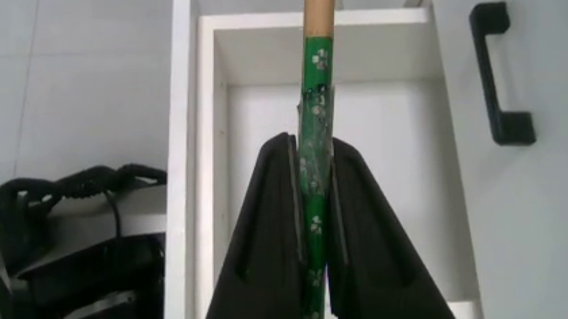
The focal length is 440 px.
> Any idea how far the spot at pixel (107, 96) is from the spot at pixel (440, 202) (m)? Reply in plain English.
From the spot at pixel (107, 96) to the spot at pixel (440, 202) it is 0.809 m.
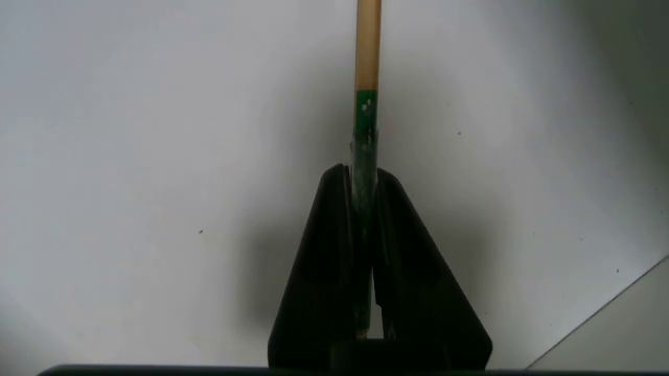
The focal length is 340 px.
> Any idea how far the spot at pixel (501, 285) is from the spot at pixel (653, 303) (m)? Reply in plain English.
From the spot at pixel (501, 285) to the spot at pixel (653, 303) it is 0.068 m.
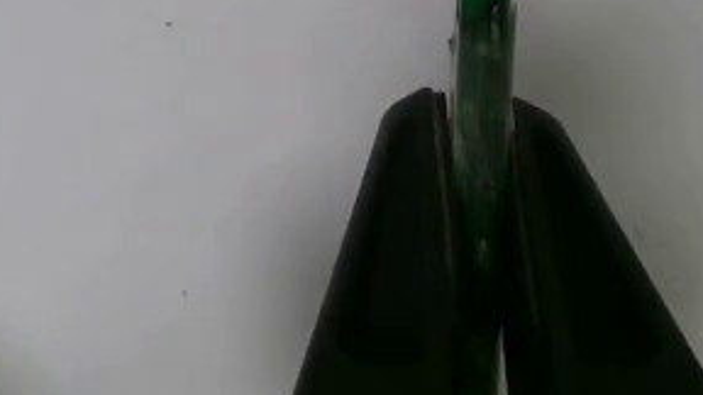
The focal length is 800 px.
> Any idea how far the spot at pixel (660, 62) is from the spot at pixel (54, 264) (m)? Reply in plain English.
From the spot at pixel (660, 62) to the spot at pixel (54, 264) it is 0.155 m.
